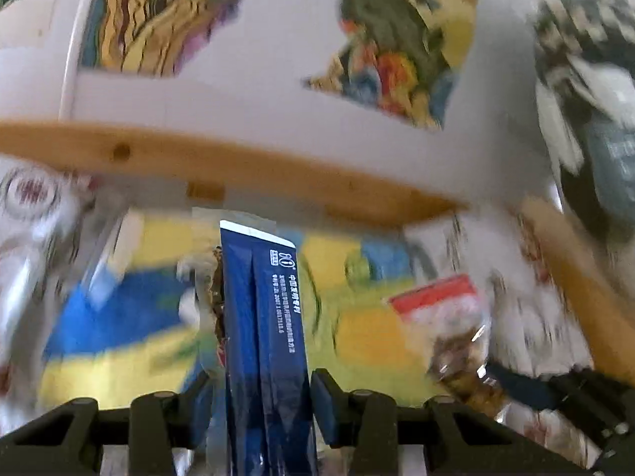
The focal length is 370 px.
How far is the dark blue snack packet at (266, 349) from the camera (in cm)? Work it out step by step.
Physical span ≈ 3.2 cm
Edge pixels: (227, 352), (305, 347)
Span in pixels = √((305 - 227)² + (352 - 347)²) = 78 px
Depth = focal length · physical span / span in pixels = 370 · 3.2 / 78 = 15.2 cm
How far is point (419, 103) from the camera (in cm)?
47.6
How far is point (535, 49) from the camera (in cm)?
33.0
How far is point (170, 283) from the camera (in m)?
0.346
